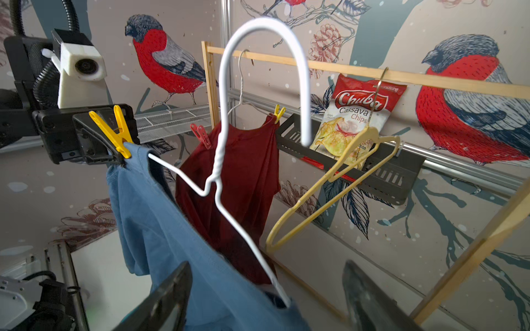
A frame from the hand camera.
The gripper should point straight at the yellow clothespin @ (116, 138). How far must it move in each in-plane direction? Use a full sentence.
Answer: The sideways and vertical offset from the gripper's axis to the yellow clothespin @ (116, 138) is 17 cm to the left and 2 cm up.
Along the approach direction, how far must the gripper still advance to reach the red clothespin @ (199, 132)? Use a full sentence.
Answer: In the pointing direction, the distance still to close between the jaws and the red clothespin @ (199, 132) is 27 cm.
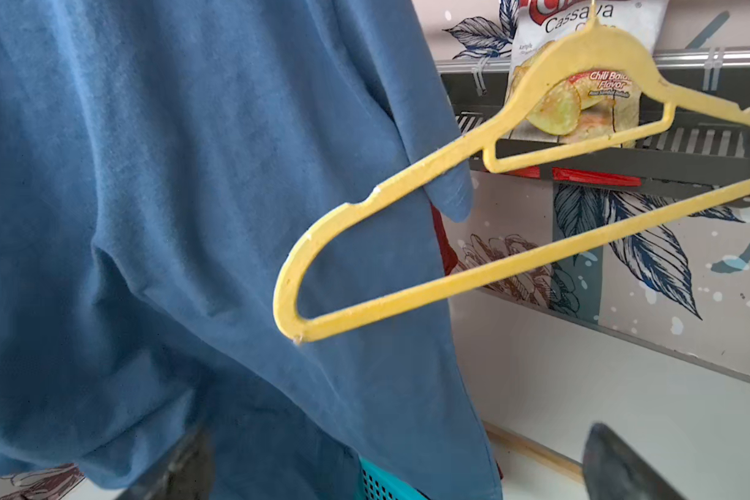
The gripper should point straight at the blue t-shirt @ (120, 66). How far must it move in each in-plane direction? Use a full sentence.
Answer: The sideways and vertical offset from the gripper's axis to the blue t-shirt @ (120, 66) is 11 cm to the left and 6 cm up.
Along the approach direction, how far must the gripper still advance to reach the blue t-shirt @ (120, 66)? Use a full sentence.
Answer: In the pointing direction, the distance still to close between the jaws and the blue t-shirt @ (120, 66) is 11 cm.
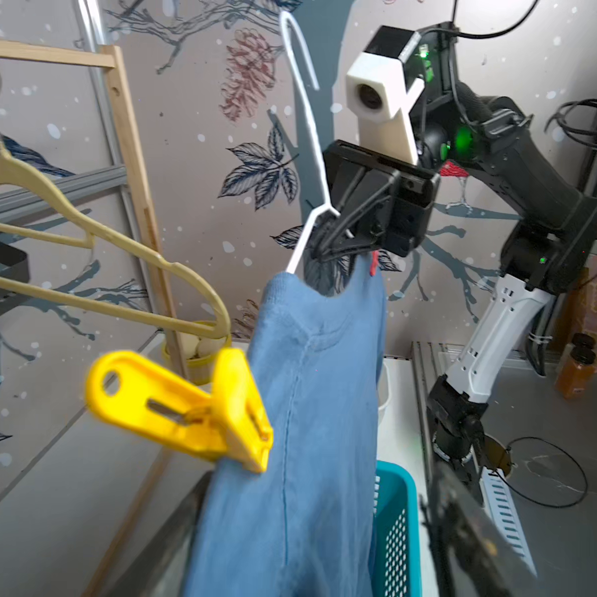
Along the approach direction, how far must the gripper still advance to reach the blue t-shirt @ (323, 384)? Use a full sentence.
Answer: In the pointing direction, the distance still to close between the jaws and the blue t-shirt @ (323, 384) is 5 cm.
